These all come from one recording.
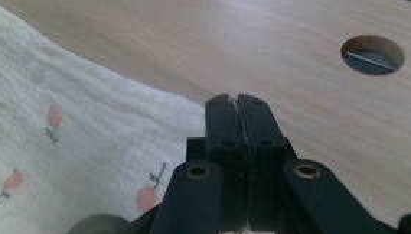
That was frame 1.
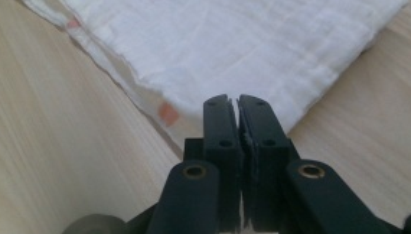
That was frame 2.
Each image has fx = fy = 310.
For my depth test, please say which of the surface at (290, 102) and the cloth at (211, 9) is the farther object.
cloth at (211, 9)
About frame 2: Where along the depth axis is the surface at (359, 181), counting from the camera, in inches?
5.1
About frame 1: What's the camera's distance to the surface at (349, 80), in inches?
9.7
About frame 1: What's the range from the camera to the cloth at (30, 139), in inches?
9.3
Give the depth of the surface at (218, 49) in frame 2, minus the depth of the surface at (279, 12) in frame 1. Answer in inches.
-5.5
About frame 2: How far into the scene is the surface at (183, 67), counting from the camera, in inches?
6.5
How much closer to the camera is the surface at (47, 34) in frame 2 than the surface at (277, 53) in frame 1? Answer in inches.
2.8
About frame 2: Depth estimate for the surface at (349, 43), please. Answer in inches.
6.0
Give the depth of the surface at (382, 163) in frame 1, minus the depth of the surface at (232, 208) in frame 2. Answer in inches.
4.8
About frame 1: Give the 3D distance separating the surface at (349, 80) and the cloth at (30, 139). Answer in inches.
9.9
